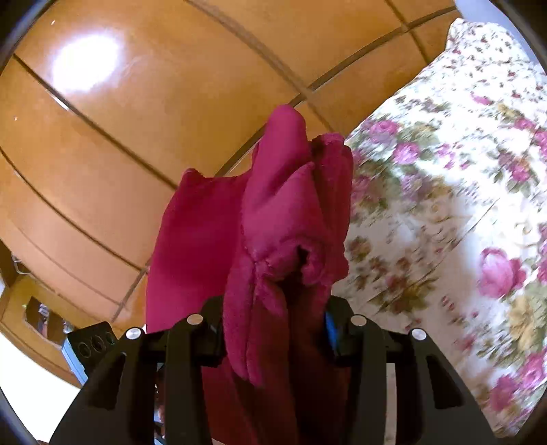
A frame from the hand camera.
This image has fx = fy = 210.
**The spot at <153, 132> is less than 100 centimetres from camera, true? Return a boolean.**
True

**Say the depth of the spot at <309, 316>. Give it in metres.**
Roughly 0.086 metres.

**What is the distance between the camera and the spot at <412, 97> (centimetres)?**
Close to 30.9 centimetres.

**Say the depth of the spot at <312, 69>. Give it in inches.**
The camera is 14.1 inches from the spot at <312, 69>.

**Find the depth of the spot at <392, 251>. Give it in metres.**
Estimated at 0.217 metres.

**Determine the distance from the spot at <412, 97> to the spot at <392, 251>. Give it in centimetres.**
approx 36.2 centimetres

